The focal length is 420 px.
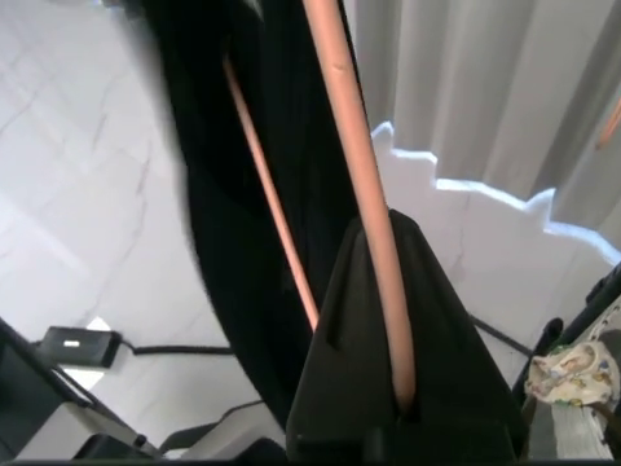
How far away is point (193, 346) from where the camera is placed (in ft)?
3.993

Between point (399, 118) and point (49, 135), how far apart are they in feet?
4.815

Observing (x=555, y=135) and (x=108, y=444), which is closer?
(x=108, y=444)

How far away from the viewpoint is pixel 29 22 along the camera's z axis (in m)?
2.334

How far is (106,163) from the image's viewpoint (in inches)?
66.12

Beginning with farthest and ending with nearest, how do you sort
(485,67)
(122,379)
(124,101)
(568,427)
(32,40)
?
(32,40) > (124,101) > (122,379) > (485,67) > (568,427)

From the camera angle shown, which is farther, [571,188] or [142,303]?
[142,303]

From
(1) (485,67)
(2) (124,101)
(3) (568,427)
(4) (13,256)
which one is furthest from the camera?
(2) (124,101)

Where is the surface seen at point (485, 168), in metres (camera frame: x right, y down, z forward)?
(0.537, -0.197, 1.236)

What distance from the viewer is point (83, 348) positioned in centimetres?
121.9

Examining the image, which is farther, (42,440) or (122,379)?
(122,379)

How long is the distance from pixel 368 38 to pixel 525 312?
0.912m

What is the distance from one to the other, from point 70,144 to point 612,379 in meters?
1.949

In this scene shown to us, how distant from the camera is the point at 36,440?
42.1 cm

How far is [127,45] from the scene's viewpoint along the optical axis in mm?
2059

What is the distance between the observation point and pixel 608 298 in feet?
2.038

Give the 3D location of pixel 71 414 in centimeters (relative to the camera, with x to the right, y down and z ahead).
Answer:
(-23.5, 18.0, 42.6)

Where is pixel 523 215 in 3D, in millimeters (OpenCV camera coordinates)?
(672, -56, 1264)

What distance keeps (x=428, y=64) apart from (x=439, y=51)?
58 mm

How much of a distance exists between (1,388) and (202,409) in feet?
2.387

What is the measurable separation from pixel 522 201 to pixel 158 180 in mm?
1267

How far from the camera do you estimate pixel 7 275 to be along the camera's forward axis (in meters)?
1.467

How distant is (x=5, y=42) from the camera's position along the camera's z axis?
89.77 inches
